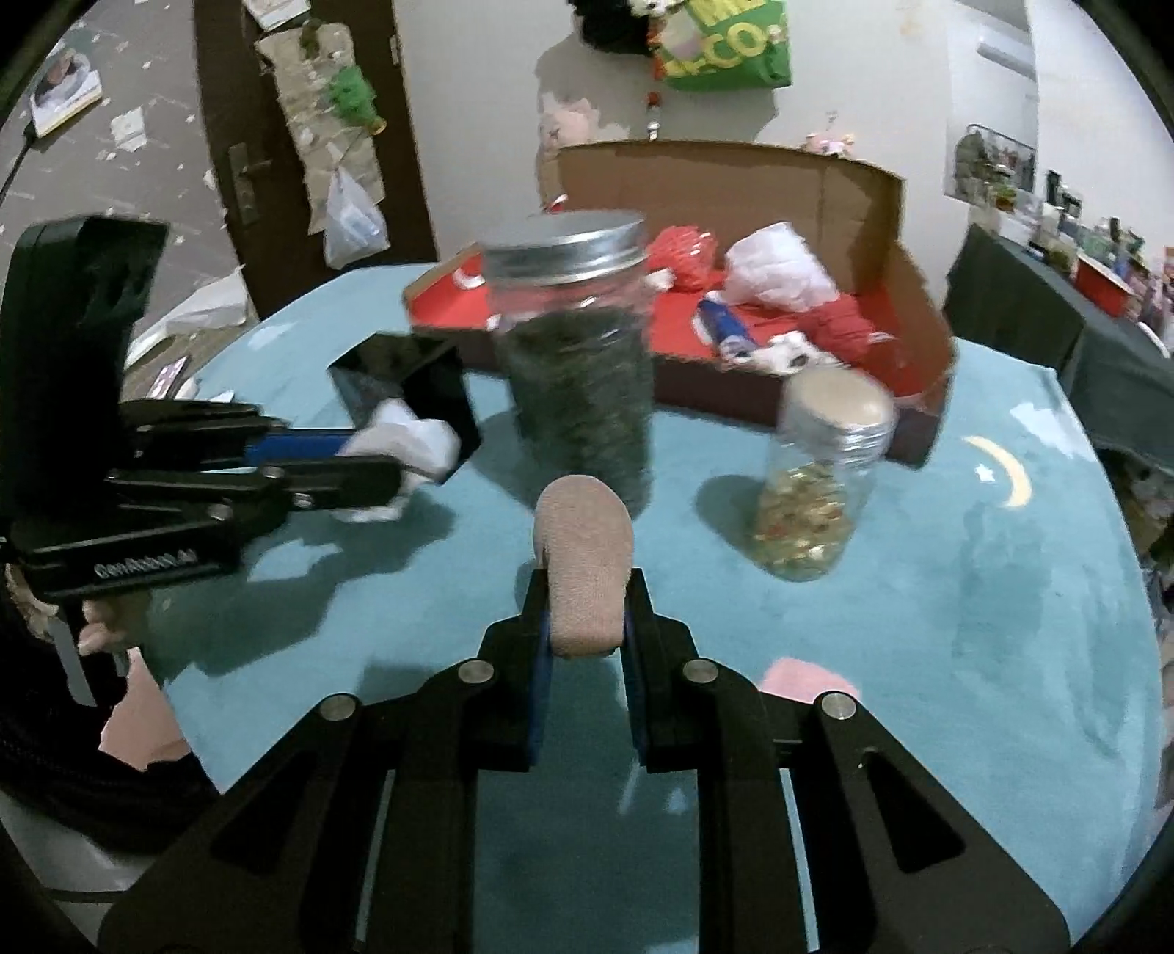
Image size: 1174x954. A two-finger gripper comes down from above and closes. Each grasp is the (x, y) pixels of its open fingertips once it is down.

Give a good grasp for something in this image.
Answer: [[747, 437], [897, 493]]

